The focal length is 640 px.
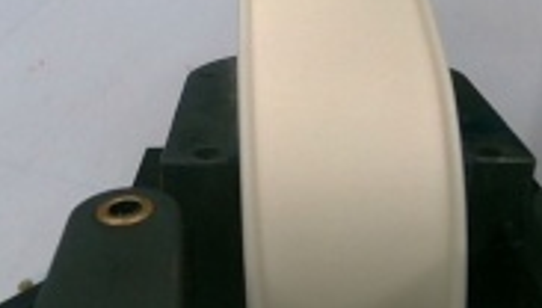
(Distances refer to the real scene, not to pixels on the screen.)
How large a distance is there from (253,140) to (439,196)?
0.023m

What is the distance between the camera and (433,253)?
0.244 ft

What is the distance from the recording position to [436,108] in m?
0.078

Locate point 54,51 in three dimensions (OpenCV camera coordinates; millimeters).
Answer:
(-116, -55, 346)

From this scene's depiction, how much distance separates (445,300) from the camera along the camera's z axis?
75 millimetres

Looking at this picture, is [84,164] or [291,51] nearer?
[291,51]

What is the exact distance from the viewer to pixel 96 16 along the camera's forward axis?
0.369 metres

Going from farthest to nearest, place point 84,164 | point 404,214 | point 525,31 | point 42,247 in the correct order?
1. point 525,31
2. point 84,164
3. point 42,247
4. point 404,214

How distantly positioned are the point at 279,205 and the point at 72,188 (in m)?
0.220

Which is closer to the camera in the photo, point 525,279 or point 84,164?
point 525,279

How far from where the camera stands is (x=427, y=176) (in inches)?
2.96

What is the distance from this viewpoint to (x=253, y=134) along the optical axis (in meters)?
0.077

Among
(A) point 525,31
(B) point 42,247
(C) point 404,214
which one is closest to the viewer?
(C) point 404,214

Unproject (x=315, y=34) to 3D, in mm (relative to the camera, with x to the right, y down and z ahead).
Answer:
(6, -16, 83)

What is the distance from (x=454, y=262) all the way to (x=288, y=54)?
0.107 feet

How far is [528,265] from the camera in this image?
79 mm

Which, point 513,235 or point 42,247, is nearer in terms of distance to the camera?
point 513,235

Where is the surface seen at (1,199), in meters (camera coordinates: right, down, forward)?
(-0.115, 0.020, 0.275)

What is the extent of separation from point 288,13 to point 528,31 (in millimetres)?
294

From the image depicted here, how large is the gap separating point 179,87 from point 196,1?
7.7cm

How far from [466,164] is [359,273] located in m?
0.022

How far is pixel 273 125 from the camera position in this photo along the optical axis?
0.077m

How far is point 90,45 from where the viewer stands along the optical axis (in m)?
0.349
